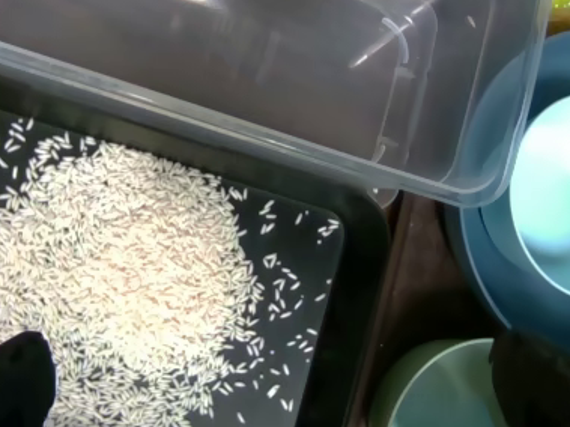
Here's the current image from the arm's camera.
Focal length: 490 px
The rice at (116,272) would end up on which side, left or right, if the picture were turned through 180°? Right
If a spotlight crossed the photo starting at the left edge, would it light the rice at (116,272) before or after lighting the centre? Before
